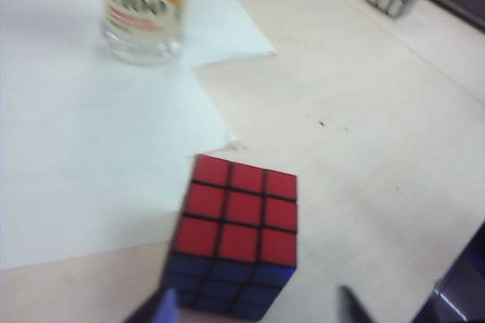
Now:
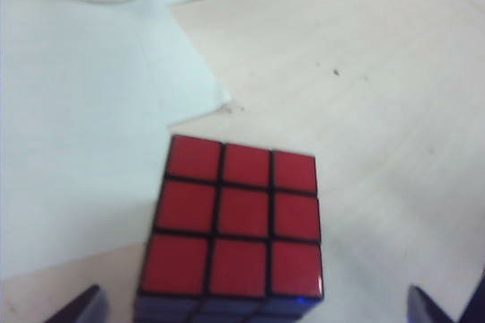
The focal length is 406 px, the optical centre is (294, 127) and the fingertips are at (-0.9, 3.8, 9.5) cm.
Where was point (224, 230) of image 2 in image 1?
[230, 218]
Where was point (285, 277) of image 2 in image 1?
[269, 252]
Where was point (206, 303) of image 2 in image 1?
[215, 264]
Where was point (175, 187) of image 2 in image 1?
[198, 188]
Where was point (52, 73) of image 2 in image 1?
[102, 114]
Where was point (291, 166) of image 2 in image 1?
[278, 180]
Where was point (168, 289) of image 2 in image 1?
[191, 251]
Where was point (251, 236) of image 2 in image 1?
[248, 224]
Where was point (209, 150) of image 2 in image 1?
[221, 166]
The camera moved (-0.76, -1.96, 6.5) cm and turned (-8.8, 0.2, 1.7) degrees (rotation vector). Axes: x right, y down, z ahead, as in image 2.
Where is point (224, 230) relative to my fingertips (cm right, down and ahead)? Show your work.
In image 1: (230, 218)
Lens distortion: small
With the camera's turn undone = (230, 218) rotated by (8.8, -0.2, -1.7) degrees = (232, 156)
Shift in y = 156 - 230 = -74 px
Pixels from centre = 156 - 127 = 29 px
Depth = (focal length · move down - pixels from centre · move ahead) / shift = (406 · (-1.96) - 29 · 6.5) / (-74) = (-795.76 - 188.5) / (-74) = -984.26 / (-74) = 13.3 cm
Right of the camera = (x - centre x) · depth / focal length = (224 - 294) · 13.3 / 406 = -2.3 cm
Down from the camera = (y - centre y) · depth / focal length = (230 - 127) · 13.3 / 406 = 3.4 cm
Offset = (right, down, depth) - fingertips = (-2.3, 3.4, 13.3) - (-0.9, 3.8, 9.5) = (-1.4, -0.4, 3.8) cm
Is that point where the fingertips would close? no
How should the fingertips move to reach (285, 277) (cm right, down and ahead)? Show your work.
In image 1: (269, 252)
Lens distortion: small
With the camera's turn undone = (269, 252) rotated by (8.8, -0.2, -1.7) degrees = (271, 187)
Shift in y = 187 - 277 = -90 px
Pixels from centre = 187 - 127 = 60 px
Depth = (focal length · move down - pixels from centre · move ahead) / shift = (406 · (-1.96) - 60 · 6.5) / (-90) = (-795.76 - 390) / (-90) = -1185.76 / (-90) = 13.2 cm
Right of the camera = (x - centre x) · depth / focal length = (285 - 294) · 13.2 / 406 = -0.3 cm
Down from the camera = (y - centre y) · depth / focal length = (277 - 127) · 13.2 / 406 = 4.9 cm
Offset = (right, down, depth) - fingertips = (-0.3, 4.9, 13.2) - (-0.9, 3.8, 9.5) = (0.6, 1.1, 3.7) cm
Is that point where the fingertips would close? no
